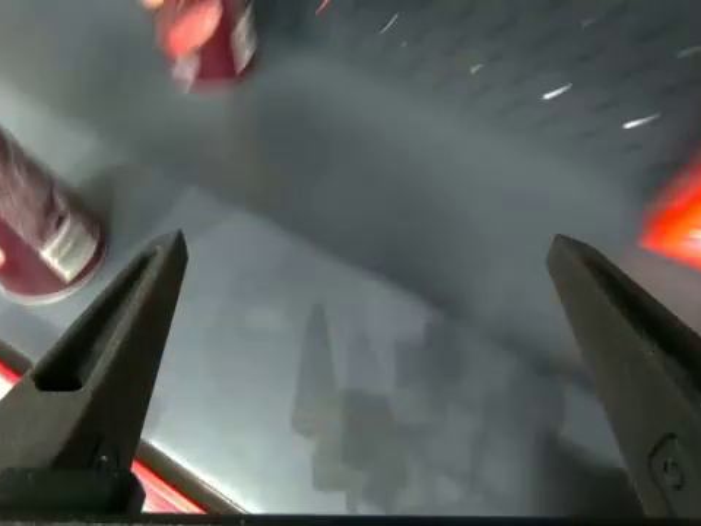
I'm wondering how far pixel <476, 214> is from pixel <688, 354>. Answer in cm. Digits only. 23.0
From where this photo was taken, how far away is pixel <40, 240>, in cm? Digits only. 23.6
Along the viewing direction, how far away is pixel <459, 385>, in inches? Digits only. 10.3
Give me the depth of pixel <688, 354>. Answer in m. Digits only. 0.086
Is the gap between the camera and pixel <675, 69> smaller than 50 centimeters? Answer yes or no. Yes
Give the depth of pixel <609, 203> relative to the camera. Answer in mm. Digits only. 313
